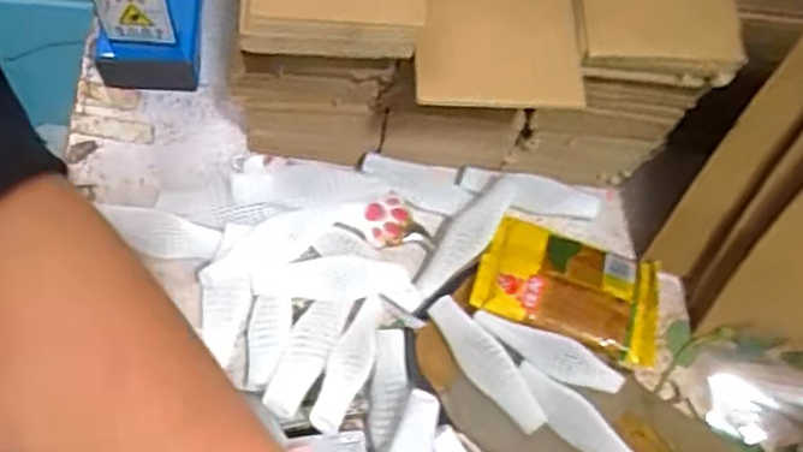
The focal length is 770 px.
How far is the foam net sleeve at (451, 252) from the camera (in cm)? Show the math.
Edge pixels: (397, 304), (516, 185)
Physical span ≈ 10.3 cm
Span in pixels = √((516 − 397)² + (304 − 185)²) = 168 px
Depth = focal length × physical span ÷ span in pixels = 770 × 10.3 ÷ 168 = 47.2 cm
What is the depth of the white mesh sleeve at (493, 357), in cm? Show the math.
Edge pixels: (436, 301), (538, 428)
Physical span ≈ 9.5 cm
Span in pixels = √((538 − 436)² + (428 − 301)²) = 163 px
Depth = focal length × physical span ÷ span in pixels = 770 × 9.5 ÷ 163 = 44.9 cm
